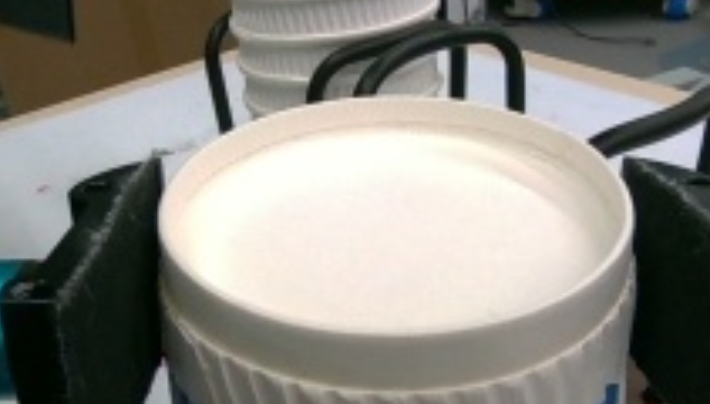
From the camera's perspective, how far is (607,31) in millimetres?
2694

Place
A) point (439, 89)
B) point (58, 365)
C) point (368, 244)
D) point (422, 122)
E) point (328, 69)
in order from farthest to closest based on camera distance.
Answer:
point (439, 89) → point (328, 69) → point (422, 122) → point (368, 244) → point (58, 365)

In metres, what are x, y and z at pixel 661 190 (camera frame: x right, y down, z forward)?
(0.040, -0.001, 0.097)

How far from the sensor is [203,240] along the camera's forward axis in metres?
0.091

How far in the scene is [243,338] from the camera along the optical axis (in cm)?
7.6

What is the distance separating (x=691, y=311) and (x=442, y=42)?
15.9 centimetres

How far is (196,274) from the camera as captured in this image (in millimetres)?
81

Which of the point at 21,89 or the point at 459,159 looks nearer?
the point at 459,159

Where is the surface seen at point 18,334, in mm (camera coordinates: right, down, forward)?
(-32, 13, 68)

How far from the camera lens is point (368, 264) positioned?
8.6cm

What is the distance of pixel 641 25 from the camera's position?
8.984 feet

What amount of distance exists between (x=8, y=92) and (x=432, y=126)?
1.943 metres

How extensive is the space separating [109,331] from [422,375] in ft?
0.113

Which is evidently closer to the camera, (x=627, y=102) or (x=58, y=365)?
(x=58, y=365)

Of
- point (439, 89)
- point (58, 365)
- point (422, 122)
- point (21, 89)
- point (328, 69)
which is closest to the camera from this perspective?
point (58, 365)

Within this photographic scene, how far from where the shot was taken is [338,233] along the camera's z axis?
0.092 metres

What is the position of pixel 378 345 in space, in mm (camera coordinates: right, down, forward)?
(2, 14, 71)

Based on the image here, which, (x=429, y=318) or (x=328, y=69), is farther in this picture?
(x=328, y=69)

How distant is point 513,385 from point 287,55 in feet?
0.641

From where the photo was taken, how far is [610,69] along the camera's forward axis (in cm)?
236.8

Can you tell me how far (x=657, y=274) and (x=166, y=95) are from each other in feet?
1.799

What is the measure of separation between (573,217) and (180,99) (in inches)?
20.98

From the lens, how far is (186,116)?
0.557 meters
